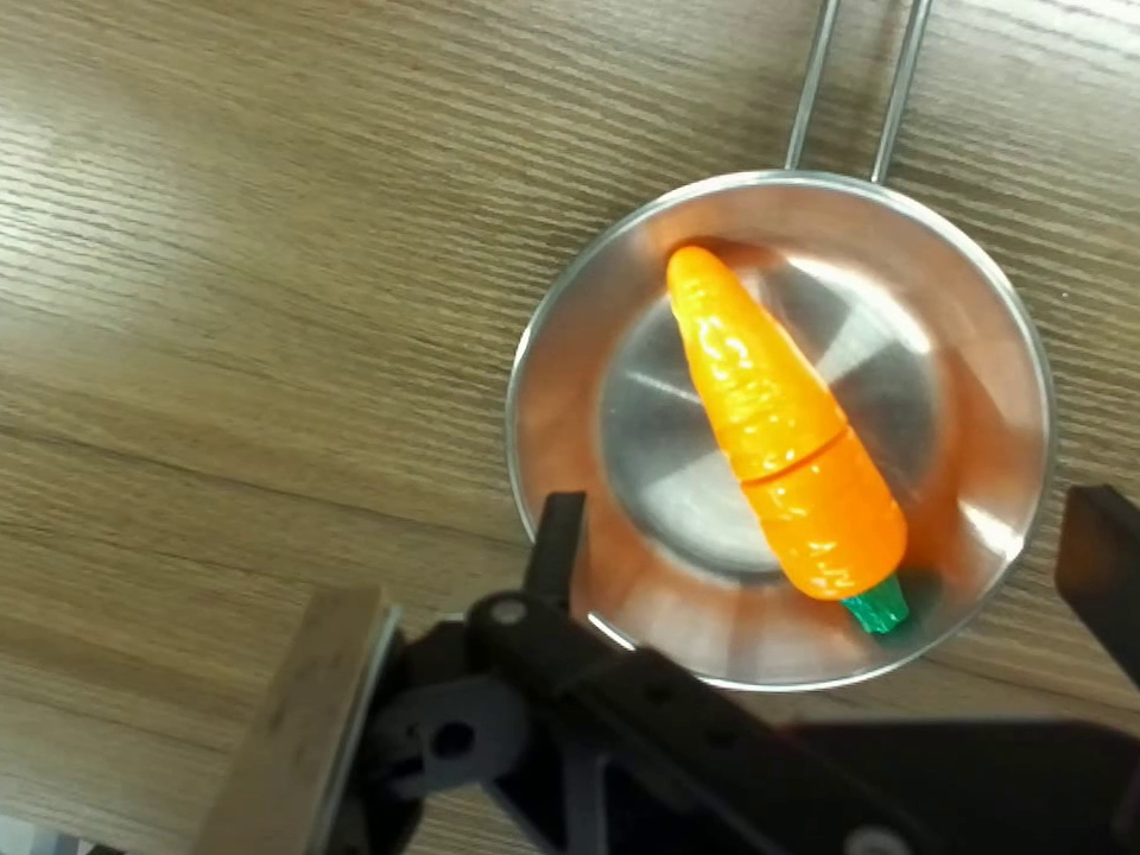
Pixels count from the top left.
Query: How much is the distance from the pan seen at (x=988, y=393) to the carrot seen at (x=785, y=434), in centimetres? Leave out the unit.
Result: 6
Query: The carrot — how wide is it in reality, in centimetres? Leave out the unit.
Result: 3
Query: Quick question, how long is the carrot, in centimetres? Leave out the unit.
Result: 12
